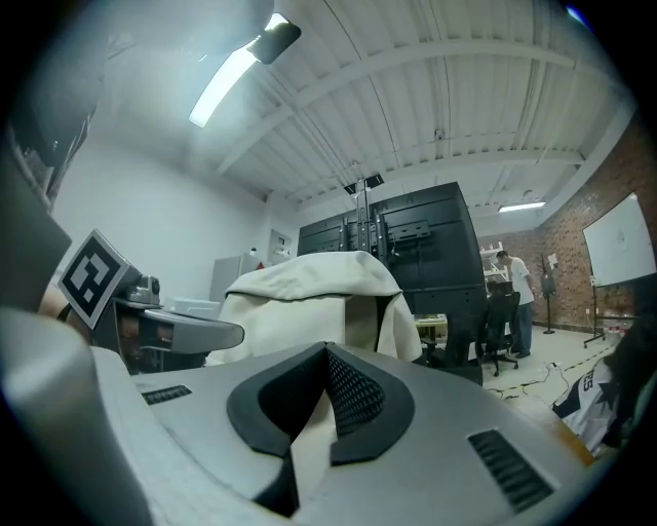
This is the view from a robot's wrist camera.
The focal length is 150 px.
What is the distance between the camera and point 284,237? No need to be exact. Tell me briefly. Depth: 2.7 metres.
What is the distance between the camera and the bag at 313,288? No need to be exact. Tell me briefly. Depth: 0.2 metres.
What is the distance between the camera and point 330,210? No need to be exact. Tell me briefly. Depth: 3.3 metres.
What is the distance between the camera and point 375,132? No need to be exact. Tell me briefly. Depth: 1.6 metres.
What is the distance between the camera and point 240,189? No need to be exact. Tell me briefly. Depth: 2.2 metres.
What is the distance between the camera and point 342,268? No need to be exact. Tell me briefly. Depth: 0.2 metres.
